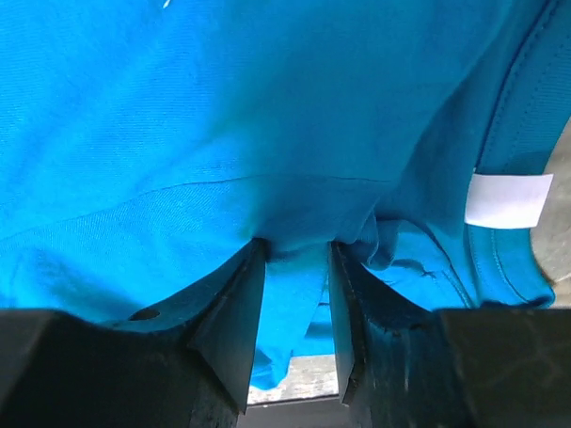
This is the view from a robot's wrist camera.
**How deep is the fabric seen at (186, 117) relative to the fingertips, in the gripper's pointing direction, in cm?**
0.7 centimetres.

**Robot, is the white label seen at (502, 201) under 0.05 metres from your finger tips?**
No.

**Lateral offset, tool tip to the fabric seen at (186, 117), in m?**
0.031 metres left.

